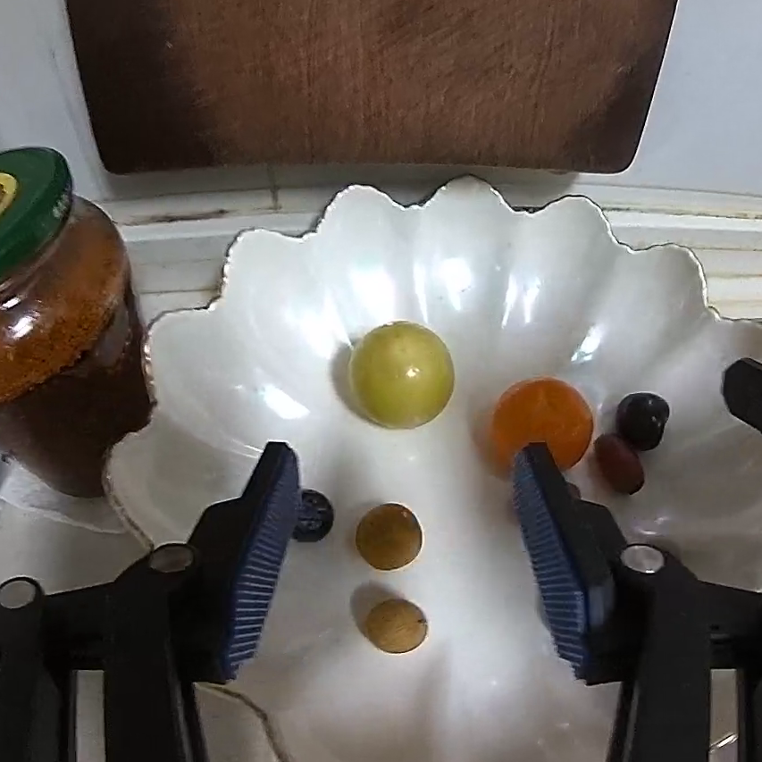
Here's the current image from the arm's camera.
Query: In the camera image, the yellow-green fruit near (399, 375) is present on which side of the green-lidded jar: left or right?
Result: Right
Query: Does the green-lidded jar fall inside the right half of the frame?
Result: No
